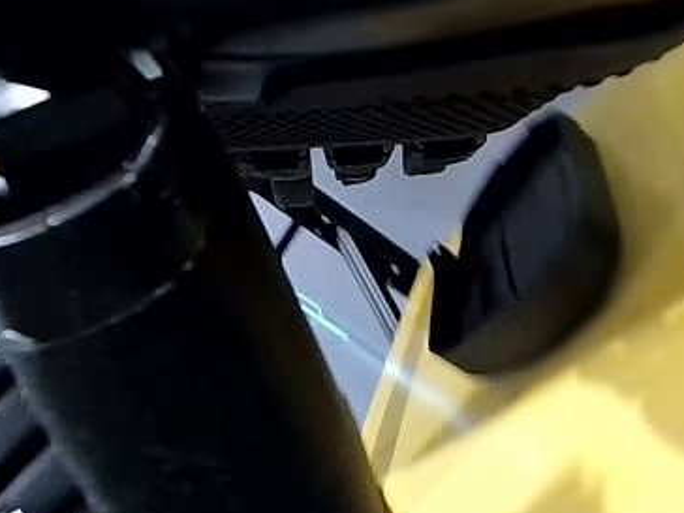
Question: The surface at (235, 61) is how far from the camera?
[A] 6 cm
[B] 3 cm
[C] 2 cm
[D] 4 cm
Answer: A

Question: Tell me the distance from the viewpoint to the surface at (609, 8).
[A] 12 cm
[B] 3 cm
[C] 6 cm
Answer: C

Question: Looking at this photo, what's the depth of the surface at (155, 397)?
[A] 6 cm
[B] 4 cm
Answer: A

